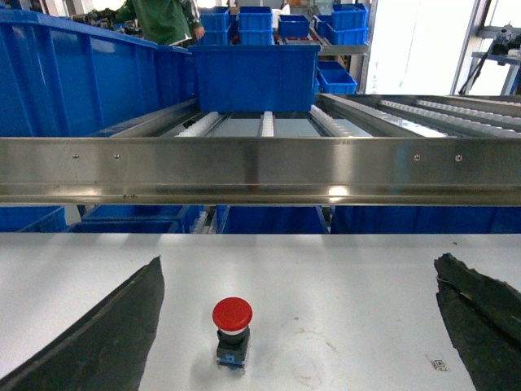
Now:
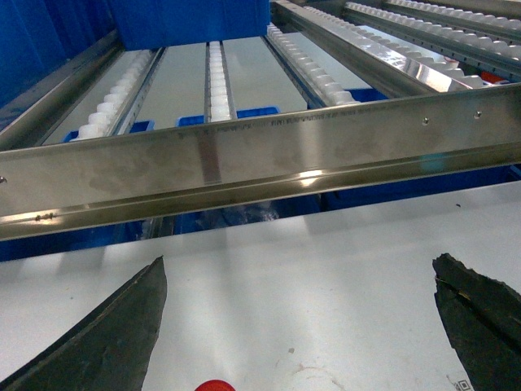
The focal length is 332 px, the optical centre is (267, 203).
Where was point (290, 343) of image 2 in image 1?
[296, 313]
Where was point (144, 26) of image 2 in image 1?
[218, 95]
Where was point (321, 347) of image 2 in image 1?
[322, 320]
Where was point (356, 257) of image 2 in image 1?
[361, 266]
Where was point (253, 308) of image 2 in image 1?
[270, 287]
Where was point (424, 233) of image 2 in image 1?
[422, 258]
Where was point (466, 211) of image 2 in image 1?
[462, 248]
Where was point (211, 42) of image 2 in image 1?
[265, 112]
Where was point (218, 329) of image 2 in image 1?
[240, 296]
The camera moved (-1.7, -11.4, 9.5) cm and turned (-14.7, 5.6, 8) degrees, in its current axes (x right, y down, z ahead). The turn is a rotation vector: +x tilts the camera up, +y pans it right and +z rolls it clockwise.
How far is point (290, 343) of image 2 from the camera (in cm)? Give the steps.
In image 1: (296, 313)
Lens distortion: small
With the camera's turn undone = (296, 313) rotated by (14.7, -5.6, -8) degrees = (271, 221)
Parallax in y = 221 - 343 = -122 px
Pixels from centre = 221 - 203 = 18 px
Depth = (focal length × move down - pixels from centre × move ahead) / parallax = (332 × (-11.4) - 18 × 9.5) / (-122) = (-3784.8 - 171) / (-122) = -3955.8 / (-122) = 32.4 cm
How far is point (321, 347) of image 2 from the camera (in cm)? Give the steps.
In image 1: (322, 320)
Lens distortion: small
With the camera's turn undone = (322, 320) rotated by (14.7, -5.6, -8) degrees = (296, 224)
Parallax in y = 224 - 347 = -123 px
Pixels from centre = 224 - 203 = 21 px
Depth = (focal length × move down - pixels from centre × move ahead) / parallax = (332 × (-11.4) - 21 × 9.5) / (-123) = (-3784.8 - 199.5) / (-123) = -3984.3 / (-123) = 32.4 cm
